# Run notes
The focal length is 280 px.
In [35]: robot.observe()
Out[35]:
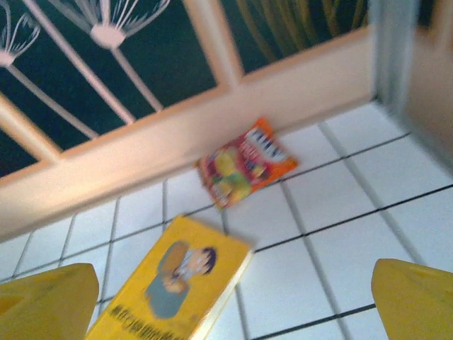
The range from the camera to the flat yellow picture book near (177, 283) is 35.8 cm.
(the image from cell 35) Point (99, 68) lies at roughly 41.3 cm from the camera.
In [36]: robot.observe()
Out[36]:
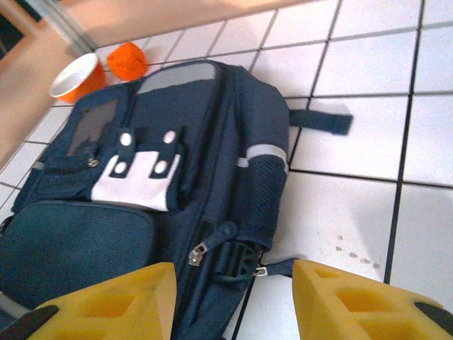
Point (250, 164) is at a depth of 25.2 cm.
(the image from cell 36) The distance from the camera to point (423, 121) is 25.4 cm.
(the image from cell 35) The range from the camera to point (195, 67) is 43.2 cm.
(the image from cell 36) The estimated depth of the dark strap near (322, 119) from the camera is 29.7 cm.
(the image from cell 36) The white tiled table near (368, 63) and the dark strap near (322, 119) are 9.3 cm apart.
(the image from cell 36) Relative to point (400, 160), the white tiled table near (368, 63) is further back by 7.2 cm.
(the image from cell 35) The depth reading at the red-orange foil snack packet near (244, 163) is 43.7 cm.
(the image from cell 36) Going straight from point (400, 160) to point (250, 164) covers 13.2 cm.
